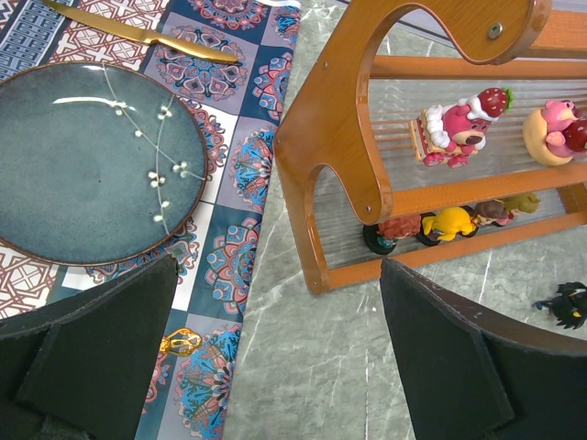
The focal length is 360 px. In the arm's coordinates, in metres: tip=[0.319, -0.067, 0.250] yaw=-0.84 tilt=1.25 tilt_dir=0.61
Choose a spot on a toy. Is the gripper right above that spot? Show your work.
Toy: at (447, 133)
Spot straight below the gripper: (207, 314)
Offset right in the image ≈ 0.145 m
Offset up in the image ≈ 0.126 m
Image right, in the arm's axes = (cos(yaw), sin(yaw)) = (cos(-0.84), sin(-0.84)) = (0.667, -0.745)
Image up, in the arm's axes = (-sin(yaw), cos(yaw)) = (0.745, 0.667)
Move = offset right × image right + offset up × image up = 0.145 × (0.667, -0.745) + 0.126 × (0.745, 0.667) = (0.191, -0.024) m
New position = tip + move = (0.319, -0.067) + (0.191, -0.024) = (0.510, -0.091) m
Distance to move = √(0.191² + (-0.024)²) = 0.193 m
Lined up (within 0.02 m)? 0.193 ≥ 0.02, so no
